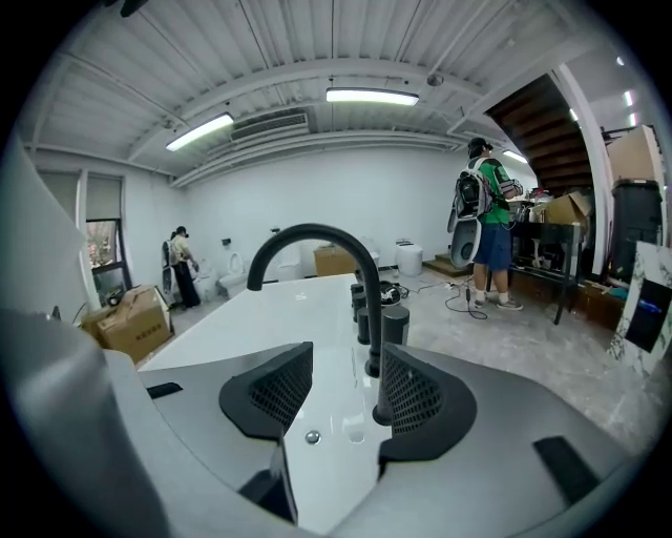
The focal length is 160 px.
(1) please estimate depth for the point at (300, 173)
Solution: 2.73 m or so.
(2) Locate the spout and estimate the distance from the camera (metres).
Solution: (315, 236), 0.22 m
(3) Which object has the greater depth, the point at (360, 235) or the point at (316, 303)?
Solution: The point at (360, 235) is further.
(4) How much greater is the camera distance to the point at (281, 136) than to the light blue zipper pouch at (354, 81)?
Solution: I can't spot any light blue zipper pouch.
